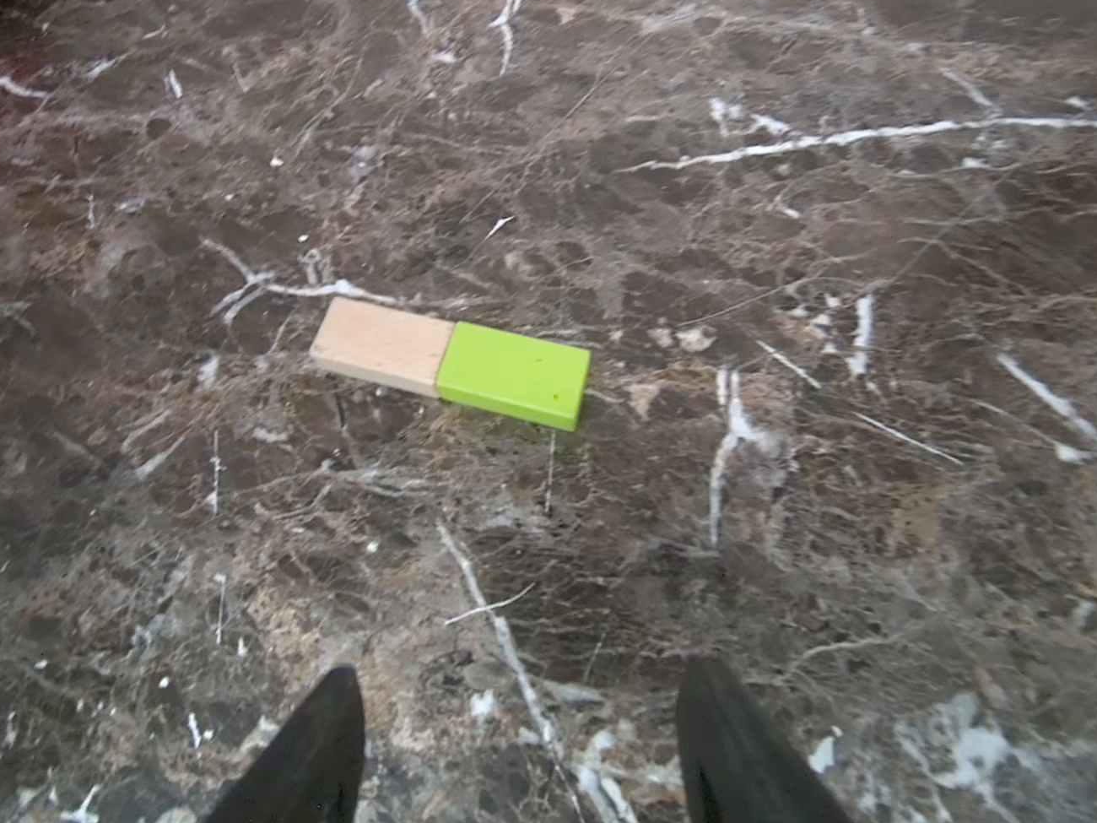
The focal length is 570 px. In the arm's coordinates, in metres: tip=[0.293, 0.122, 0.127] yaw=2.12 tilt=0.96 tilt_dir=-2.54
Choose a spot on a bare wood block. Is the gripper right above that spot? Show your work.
Bare wood block: at (377, 344)
Going straight down, the gripper lands at: (551, 693)
Error right in the image: about -0.072 m
Error up in the image: about 0.124 m
Image right, in the arm's axes = (cos(yaw), sin(yaw)) = (cos(2.12), sin(2.12)) = (-0.522, 0.853)
Image up, in the arm's axes = (-sin(yaw), cos(yaw)) = (-0.853, -0.522)
Move = error right * image right + error up * image up = -0.072 * (-0.522, 0.853) + 0.124 * (-0.853, -0.522) = (-0.068, -0.126) m
Target = tip + move = (0.293, 0.122) + (-0.068, -0.126) = (0.225, -0.004) m
Length of the move = sqrt((-0.068)^2 + (-0.126)^2) = 0.143 m
Lined up (within 0.02 m)? 0.143 >= 0.02, so no
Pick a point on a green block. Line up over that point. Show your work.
Green block: at (518, 376)
Going straight down, the gripper lands at: (551, 693)
Error right in the image: about -0.011 m
Error up in the image: about 0.107 m
Image right, in the arm's axes = (cos(yaw), sin(yaw)) = (cos(2.12), sin(2.12)) = (-0.522, 0.853)
Image up, in the arm's axes = (-sin(yaw), cos(yaw)) = (-0.853, -0.522)
Move = error right * image right + error up * image up = -0.011 * (-0.522, 0.853) + 0.107 * (-0.853, -0.522) = (-0.086, -0.065) m
Target = tip + move = (0.293, 0.122) + (-0.086, -0.065) = (0.207, 0.057) m
Length of the move = sqrt((-0.086)^2 + (-0.065)^2) = 0.108 m
Lined up already (within 0.02 m)? 0.108 >= 0.02, so no
